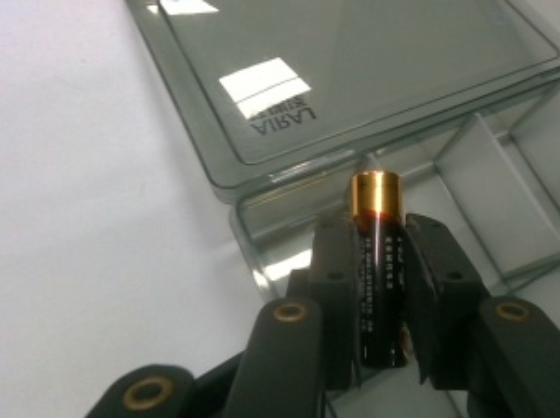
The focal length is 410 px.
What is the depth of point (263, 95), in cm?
18.5
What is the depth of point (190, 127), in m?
0.173
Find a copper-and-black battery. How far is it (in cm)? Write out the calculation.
Location: (374, 197)
Edge pixels: (375, 171), (384, 366)
Span in pixels = sqrt((384 - 375)**2 + (366 - 171)**2) = 195 px
Real span ~ 4.7 cm
Depth = focal length * real span / span in pixels = 410 * 4.7 / 195 = 9.9 cm
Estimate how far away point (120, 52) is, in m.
0.179
